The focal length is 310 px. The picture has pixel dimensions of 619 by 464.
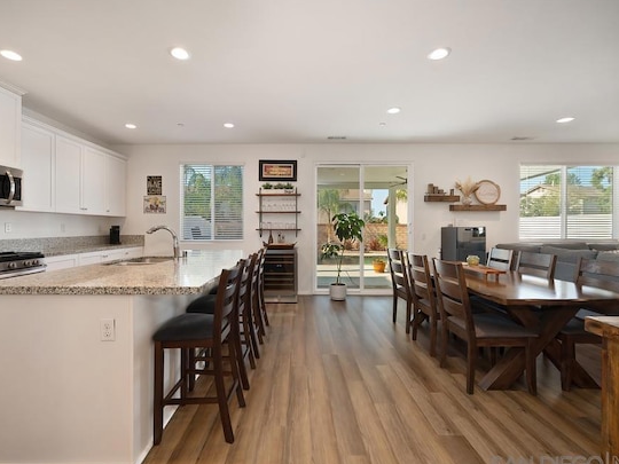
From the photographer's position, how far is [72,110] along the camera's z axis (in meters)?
3.87

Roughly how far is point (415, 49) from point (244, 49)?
1.45 m

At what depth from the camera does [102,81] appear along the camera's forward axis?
10.3 feet

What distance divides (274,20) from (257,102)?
150 cm

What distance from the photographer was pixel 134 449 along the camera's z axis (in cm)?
148

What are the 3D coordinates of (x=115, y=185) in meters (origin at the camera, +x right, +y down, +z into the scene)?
(-3.31, -0.79, 5.12)

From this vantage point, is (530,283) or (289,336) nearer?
(530,283)

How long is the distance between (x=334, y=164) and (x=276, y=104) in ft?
6.75

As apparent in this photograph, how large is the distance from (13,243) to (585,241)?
345 inches

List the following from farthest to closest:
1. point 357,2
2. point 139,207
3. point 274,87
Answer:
point 139,207
point 274,87
point 357,2

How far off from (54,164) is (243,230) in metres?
2.82

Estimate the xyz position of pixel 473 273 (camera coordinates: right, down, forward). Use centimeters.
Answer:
(164, 42, 318)

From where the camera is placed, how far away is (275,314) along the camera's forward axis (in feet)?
14.1

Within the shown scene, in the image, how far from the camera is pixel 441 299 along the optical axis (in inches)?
104

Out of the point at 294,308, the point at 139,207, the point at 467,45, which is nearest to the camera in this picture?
the point at 467,45

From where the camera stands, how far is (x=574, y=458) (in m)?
1.66

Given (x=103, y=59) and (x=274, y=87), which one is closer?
(x=103, y=59)

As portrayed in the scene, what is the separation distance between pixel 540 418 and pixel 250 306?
2.14m

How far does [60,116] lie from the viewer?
13.4 feet

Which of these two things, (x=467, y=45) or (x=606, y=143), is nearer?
(x=467, y=45)

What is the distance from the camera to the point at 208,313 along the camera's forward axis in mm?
2315

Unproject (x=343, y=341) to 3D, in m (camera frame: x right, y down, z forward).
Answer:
(0.35, 1.16, 3.27)

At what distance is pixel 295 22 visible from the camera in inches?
89.7
